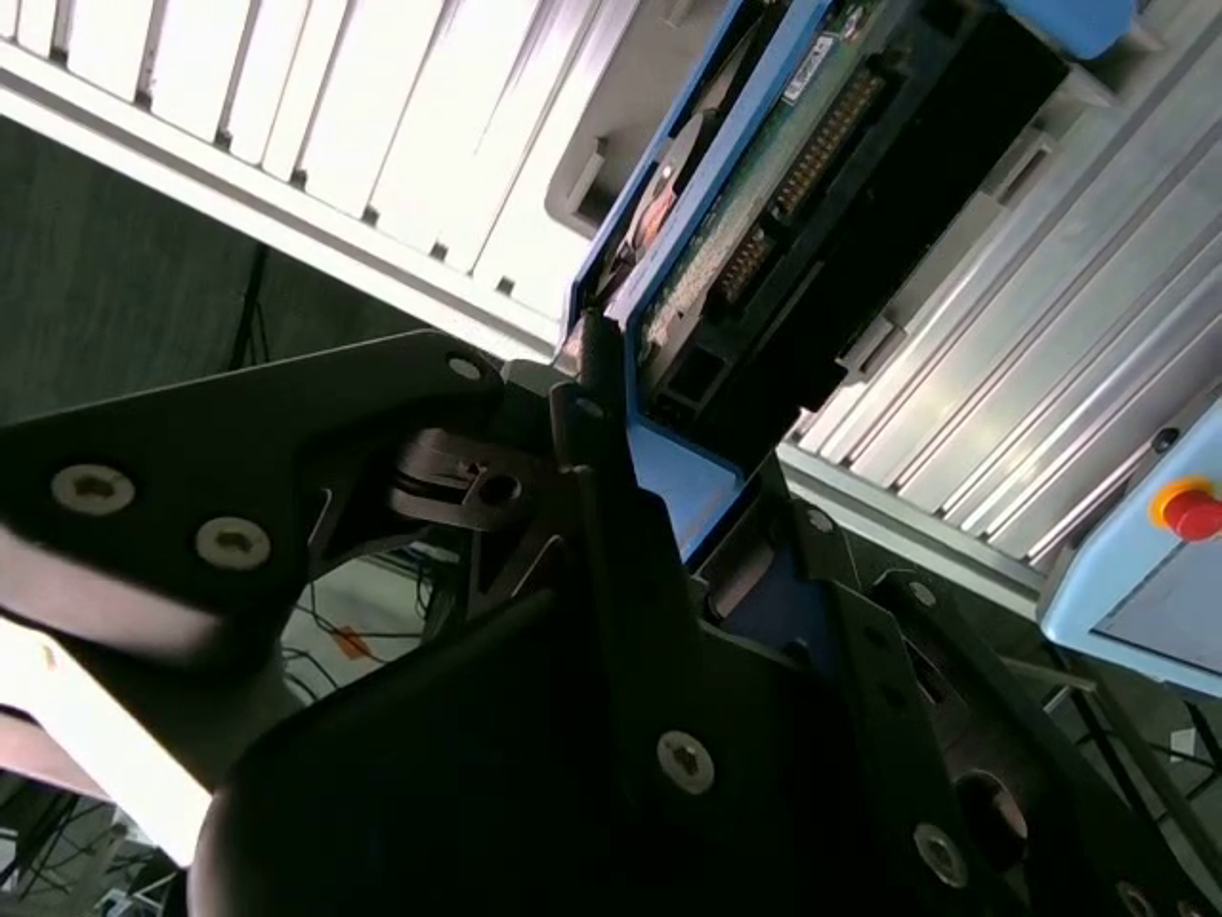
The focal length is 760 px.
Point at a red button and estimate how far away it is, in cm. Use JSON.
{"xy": [1194, 514], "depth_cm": 42.8}
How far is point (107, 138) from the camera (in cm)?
38.2
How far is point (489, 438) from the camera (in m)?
0.11
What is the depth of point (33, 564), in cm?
6.2
